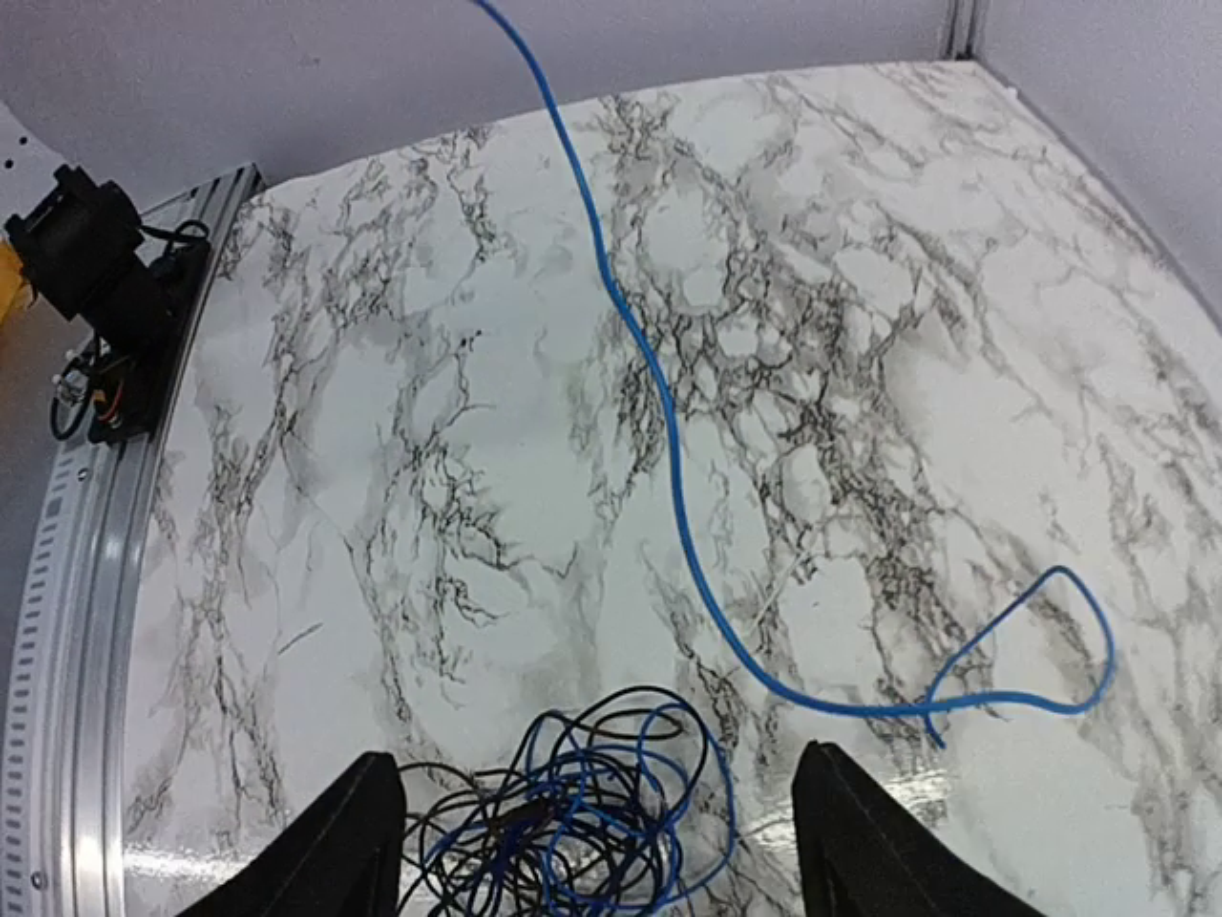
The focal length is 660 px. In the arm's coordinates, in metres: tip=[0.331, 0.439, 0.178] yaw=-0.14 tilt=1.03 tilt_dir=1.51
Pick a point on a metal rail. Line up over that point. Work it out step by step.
Metal rail: pixel (86, 554)
Spot straight below the gripper: (650, 811)
Error right in the image ≈ -0.353 m
Error up in the image ≈ 0.122 m
Image right, in the arm's axes = (cos(yaw), sin(yaw)) = (cos(-0.14), sin(-0.14)) = (0.990, -0.140)
Image up, in the arm's axes = (-sin(yaw), cos(yaw)) = (0.140, 0.990)
Move = error right × image right + error up × image up = -0.353 × (0.990, -0.140) + 0.122 × (0.140, 0.990) = (-0.332, 0.170) m
Target = tip + move = (0.331, 0.439) + (-0.332, 0.170) = (-0.001, 0.609) m
Distance to move = √((-0.332)² + 0.170²) = 0.373 m
Lined up to begin with (within 0.02 m)? 0.373 ≥ 0.02, so no
